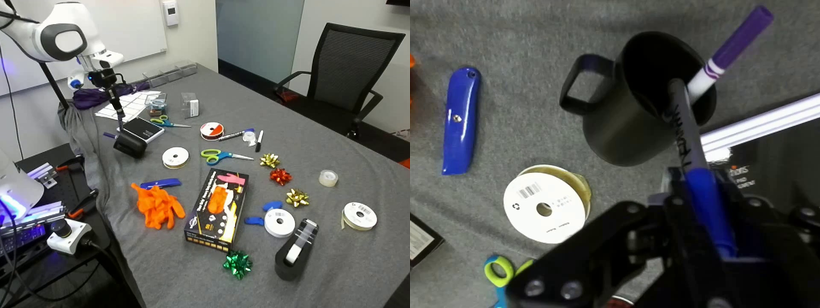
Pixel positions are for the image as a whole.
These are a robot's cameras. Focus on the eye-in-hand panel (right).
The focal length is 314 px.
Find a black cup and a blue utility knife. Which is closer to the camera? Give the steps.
Black cup: pixel (630, 128), depth ≈ 21.6 cm
Blue utility knife: pixel (460, 122), depth ≈ 34.6 cm
Compare the depths: 21.6 < 34.6
Answer: black cup
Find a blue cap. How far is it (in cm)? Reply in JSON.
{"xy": [705, 196], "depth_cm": 14.3}
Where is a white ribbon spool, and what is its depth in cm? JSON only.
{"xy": [546, 207], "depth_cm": 39.2}
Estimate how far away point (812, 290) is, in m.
0.073
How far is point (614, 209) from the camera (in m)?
0.120
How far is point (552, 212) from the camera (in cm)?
37.7
